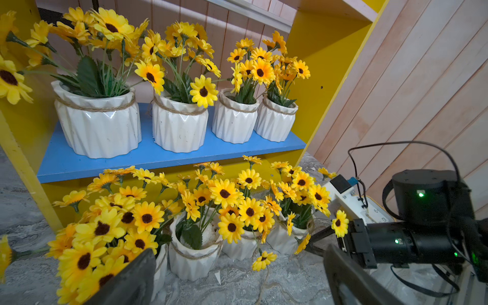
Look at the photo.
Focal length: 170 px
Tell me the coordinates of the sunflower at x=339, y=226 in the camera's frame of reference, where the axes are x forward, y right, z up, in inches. [11.0, 6.4, -4.2]
